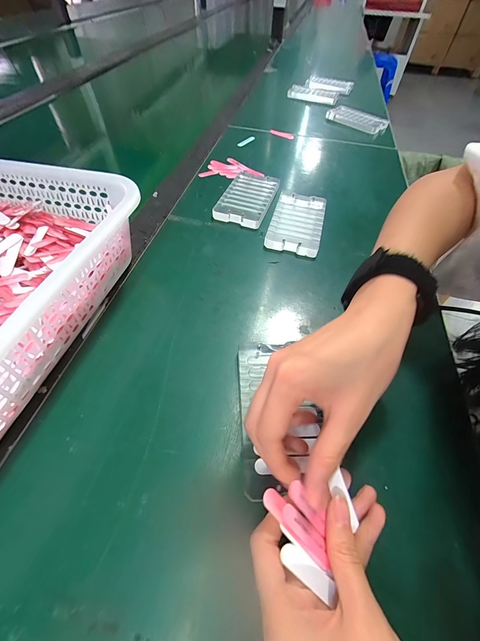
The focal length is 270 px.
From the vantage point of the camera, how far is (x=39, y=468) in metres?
0.195

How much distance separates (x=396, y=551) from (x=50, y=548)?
220 mm

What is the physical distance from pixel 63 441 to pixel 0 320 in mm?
114

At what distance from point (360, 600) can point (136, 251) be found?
34.9 centimetres

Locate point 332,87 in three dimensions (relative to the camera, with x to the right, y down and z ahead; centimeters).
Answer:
(21.9, -54.9, 64.5)

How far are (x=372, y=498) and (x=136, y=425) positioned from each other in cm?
17.1

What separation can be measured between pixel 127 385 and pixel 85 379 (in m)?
0.037

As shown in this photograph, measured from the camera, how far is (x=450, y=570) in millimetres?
172

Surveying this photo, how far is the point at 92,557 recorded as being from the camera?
0.169m

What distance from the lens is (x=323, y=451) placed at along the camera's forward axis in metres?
0.149

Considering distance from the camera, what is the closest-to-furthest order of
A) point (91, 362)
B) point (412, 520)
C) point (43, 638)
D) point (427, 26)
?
1. point (43, 638)
2. point (412, 520)
3. point (91, 362)
4. point (427, 26)

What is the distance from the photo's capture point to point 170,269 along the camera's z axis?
31.7 centimetres

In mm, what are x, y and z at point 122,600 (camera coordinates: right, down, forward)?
(-69, 164, 160)

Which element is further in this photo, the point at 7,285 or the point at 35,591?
the point at 7,285

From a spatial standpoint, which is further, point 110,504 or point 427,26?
point 427,26

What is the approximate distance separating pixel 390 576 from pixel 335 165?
0.511 meters

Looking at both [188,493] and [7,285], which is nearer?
[188,493]

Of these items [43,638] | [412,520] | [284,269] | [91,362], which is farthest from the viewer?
[284,269]

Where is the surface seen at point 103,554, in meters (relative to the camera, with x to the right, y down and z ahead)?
(-0.085, 0.145, 0.170)

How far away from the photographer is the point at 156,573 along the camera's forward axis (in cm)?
16.8

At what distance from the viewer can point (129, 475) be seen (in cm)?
19.6

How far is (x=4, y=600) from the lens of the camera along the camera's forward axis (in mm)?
156

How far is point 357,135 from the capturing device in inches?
20.45
